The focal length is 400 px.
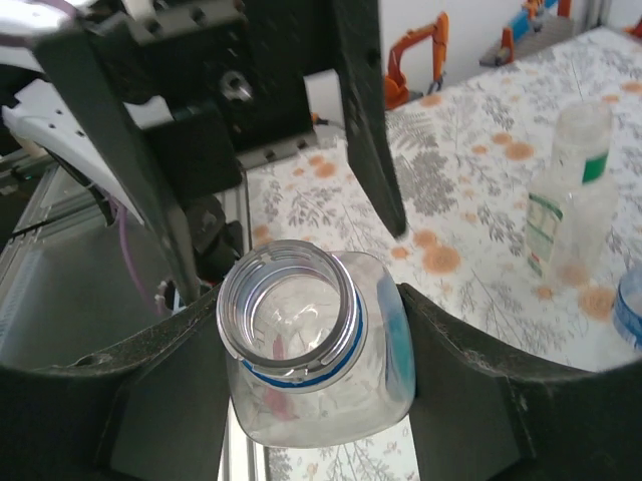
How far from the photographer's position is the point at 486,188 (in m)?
0.552

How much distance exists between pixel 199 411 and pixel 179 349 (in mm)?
19

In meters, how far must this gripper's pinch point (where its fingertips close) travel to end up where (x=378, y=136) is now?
0.077

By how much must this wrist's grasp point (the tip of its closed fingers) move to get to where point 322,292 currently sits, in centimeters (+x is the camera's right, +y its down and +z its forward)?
(0.2, -0.4, -3.8)

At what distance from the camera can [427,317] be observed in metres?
0.105

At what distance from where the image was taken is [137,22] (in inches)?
6.64

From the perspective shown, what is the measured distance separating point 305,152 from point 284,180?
0.078m

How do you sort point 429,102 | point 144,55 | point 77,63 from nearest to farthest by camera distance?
1. point 77,63
2. point 144,55
3. point 429,102

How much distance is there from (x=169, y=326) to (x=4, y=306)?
869mm

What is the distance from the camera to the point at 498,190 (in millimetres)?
543

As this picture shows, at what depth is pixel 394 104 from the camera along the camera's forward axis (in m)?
0.820

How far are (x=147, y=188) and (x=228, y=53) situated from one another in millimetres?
76

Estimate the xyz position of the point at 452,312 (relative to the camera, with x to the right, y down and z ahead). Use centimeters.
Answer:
(14.9, 8.4, 45.0)

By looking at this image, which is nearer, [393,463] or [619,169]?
[393,463]

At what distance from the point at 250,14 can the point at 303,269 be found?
128 mm

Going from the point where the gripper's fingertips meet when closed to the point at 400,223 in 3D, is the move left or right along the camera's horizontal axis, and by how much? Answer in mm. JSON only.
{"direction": "right", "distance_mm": 37}

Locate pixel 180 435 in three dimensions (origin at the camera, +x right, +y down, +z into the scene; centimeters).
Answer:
(-2.9, 4.0, 8.0)

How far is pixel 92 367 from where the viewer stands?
67mm

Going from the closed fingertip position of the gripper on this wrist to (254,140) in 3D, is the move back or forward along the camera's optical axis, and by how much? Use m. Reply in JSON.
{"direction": "forward", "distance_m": 0.073}

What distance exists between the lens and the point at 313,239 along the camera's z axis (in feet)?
1.957

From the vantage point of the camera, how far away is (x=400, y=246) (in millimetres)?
535

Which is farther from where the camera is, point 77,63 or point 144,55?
point 144,55

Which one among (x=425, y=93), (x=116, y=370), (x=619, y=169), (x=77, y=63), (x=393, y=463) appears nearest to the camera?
(x=116, y=370)

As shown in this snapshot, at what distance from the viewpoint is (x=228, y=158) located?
0.214m

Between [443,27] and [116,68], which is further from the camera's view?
[443,27]

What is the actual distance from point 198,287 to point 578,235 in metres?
0.348

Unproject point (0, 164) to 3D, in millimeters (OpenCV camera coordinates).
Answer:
(-983, -226, 1191)
